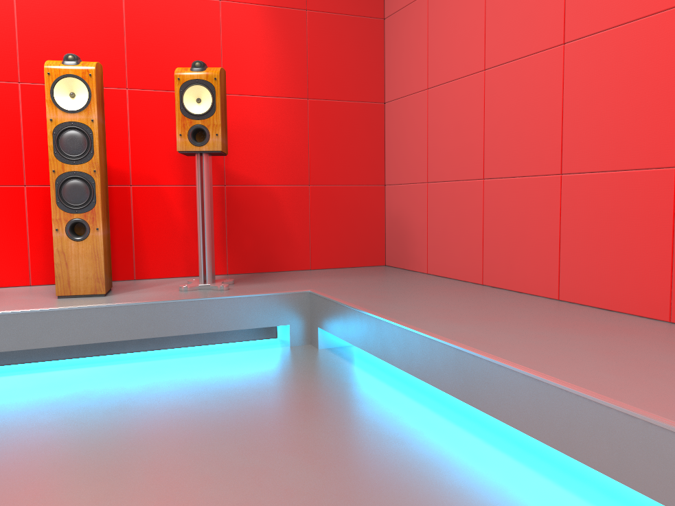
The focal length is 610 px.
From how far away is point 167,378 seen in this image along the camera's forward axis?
2.28 m

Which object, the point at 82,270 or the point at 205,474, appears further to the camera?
the point at 82,270

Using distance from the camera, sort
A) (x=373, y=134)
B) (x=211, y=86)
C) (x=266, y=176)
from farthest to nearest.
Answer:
1. (x=373, y=134)
2. (x=266, y=176)
3. (x=211, y=86)

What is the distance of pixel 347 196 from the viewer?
12.1 ft

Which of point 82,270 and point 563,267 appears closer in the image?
point 563,267

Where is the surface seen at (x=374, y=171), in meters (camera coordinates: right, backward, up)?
(0.23, -3.74, 0.50)

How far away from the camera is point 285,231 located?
3.55 metres

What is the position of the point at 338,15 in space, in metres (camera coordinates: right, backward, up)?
(0.01, -3.57, 1.39)

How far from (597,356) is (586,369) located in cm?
13

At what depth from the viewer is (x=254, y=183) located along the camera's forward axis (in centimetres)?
345

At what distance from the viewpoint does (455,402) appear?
1.98 metres

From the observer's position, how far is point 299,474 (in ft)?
4.81

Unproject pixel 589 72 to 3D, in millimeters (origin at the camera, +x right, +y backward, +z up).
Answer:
(926, -2249, 664)

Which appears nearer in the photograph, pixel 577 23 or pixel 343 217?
pixel 577 23

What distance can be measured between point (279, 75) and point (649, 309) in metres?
2.31

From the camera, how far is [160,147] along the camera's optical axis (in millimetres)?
3239

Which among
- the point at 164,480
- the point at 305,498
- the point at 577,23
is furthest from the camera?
the point at 577,23

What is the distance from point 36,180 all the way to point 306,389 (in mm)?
1849

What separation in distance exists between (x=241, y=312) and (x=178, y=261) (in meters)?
0.82

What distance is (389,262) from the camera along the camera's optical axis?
3.77 metres

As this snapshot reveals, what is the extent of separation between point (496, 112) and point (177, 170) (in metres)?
1.68

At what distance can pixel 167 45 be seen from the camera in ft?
10.5

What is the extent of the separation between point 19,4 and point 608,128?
8.92ft
